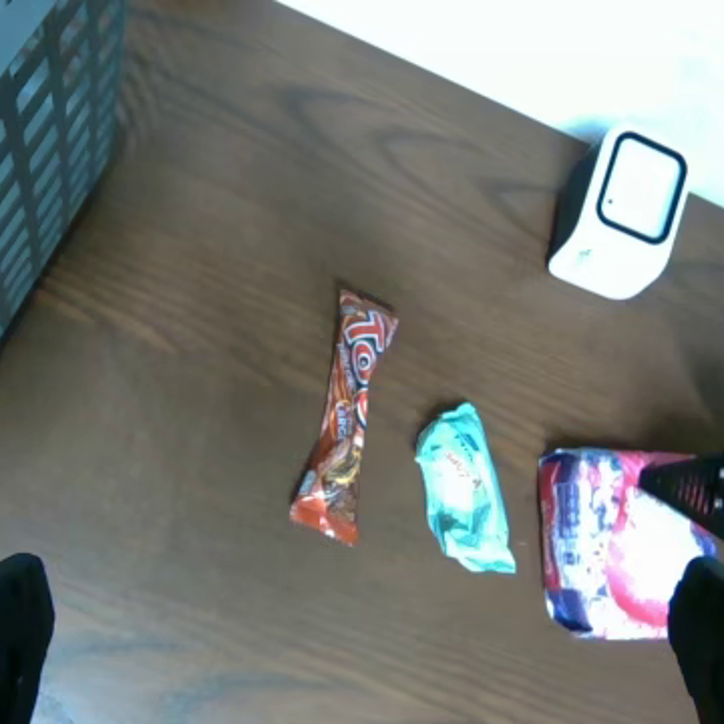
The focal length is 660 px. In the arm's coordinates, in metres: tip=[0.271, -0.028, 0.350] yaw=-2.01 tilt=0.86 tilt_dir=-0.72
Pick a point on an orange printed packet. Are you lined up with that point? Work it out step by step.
Orange printed packet: pixel (322, 509)
Spot straight below the gripper: (179, 600)
Error right in the picture ≈ 0.089 m
Error up in the picture ≈ 0.060 m
Picture right, in the arm's axes = (cos(yaw), sin(yaw)) = (cos(-2.01), sin(-2.01)) = (-0.425, -0.905)
Picture up, in the arm's axes = (-sin(yaw), cos(yaw)) = (0.905, -0.425)
Move = error right · picture right + error up · picture up = 0.089 · (-0.425, -0.905) + 0.060 · (0.905, -0.425) = (0.016, -0.106) m
New position = tip + move = (0.271, -0.028) + (0.016, -0.106) = (0.287, -0.134) m
Length of the move = √(0.016² + (-0.106)²) = 0.107 m
Lined up (within 0.02 m)? 0.107 ≥ 0.02, so no
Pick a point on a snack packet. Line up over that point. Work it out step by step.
Snack packet: pixel (622, 541)
Spot straight below the gripper: (179, 600)
Error right in the picture ≈ 0.292 m
Error up in the picture ≈ 0.041 m
Picture right, in the arm's axes = (cos(yaw), sin(yaw)) = (cos(-2.01), sin(-2.01)) = (-0.425, -0.905)
Picture up, in the arm's axes = (-sin(yaw), cos(yaw)) = (0.905, -0.425)
Move = error right · picture right + error up · picture up = 0.292 · (-0.425, -0.905) + 0.041 · (0.905, -0.425) = (-0.087, -0.282) m
New position = tip + move = (0.271, -0.028) + (-0.087, -0.282) = (0.184, -0.310) m
Length of the move = √((-0.087)² + (-0.282)²) = 0.295 m
Already lined up (within 0.02 m)? 0.295 ≥ 0.02, so no
